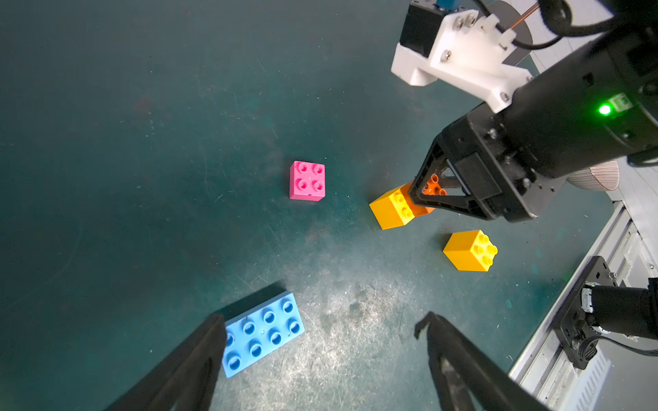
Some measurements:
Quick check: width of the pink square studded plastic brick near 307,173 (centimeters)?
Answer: 3.4 cm.
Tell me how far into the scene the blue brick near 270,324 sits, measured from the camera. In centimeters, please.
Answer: 17.6 cm.
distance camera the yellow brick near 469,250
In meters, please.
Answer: 0.252 m.
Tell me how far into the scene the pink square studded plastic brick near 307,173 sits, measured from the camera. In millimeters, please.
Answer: 220 mm.
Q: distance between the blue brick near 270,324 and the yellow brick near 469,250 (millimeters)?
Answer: 216 mm.
